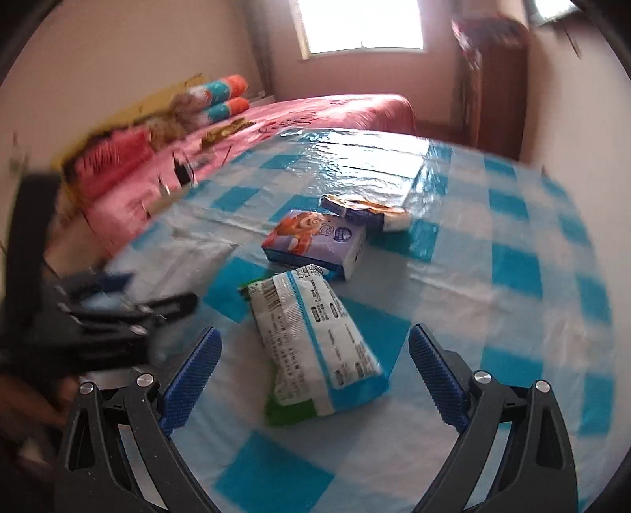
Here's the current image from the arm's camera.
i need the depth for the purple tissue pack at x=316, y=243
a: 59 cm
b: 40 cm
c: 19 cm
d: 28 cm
c
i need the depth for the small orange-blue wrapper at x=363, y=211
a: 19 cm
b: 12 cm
a
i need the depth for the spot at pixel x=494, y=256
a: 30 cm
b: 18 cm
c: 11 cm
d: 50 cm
b
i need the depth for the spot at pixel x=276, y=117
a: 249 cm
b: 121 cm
b
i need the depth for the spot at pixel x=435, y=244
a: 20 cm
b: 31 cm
a
